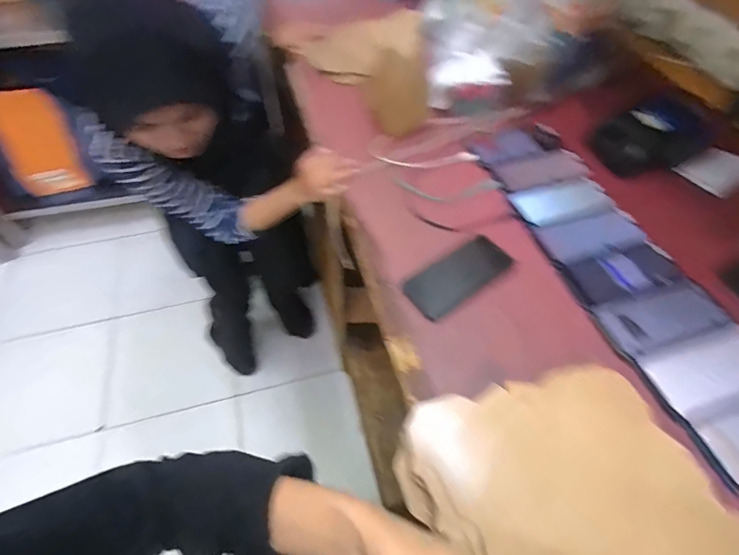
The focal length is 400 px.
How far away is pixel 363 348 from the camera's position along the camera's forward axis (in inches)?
42.49

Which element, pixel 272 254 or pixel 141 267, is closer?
pixel 272 254

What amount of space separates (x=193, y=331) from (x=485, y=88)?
1125mm

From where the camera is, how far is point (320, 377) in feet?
4.384

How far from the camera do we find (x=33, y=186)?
1.525 m

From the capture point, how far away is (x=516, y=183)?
2.227 ft

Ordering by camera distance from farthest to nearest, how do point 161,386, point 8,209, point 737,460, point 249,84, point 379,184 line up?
1. point 8,209
2. point 161,386
3. point 249,84
4. point 379,184
5. point 737,460

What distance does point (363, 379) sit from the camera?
1096 mm

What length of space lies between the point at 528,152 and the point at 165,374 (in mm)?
1234

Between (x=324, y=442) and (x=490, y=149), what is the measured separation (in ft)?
3.286

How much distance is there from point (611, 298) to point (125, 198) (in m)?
1.771

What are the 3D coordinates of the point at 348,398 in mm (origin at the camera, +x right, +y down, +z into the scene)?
(-71, 397, 1314)

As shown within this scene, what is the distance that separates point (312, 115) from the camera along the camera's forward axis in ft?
3.020

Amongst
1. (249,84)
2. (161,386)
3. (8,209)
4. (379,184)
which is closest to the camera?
(379,184)

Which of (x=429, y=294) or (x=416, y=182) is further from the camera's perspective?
(x=416, y=182)

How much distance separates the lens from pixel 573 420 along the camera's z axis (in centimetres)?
43.4

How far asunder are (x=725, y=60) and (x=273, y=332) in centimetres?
129.3

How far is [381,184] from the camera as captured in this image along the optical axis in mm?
674

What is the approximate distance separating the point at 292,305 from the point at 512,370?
99.3cm

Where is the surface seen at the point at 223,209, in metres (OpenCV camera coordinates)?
(-0.299, -0.139, 0.819)

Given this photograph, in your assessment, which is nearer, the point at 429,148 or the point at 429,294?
the point at 429,294

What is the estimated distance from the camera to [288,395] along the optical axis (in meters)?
1.319

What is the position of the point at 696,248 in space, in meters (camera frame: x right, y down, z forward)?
(0.538, -0.048, 0.658)
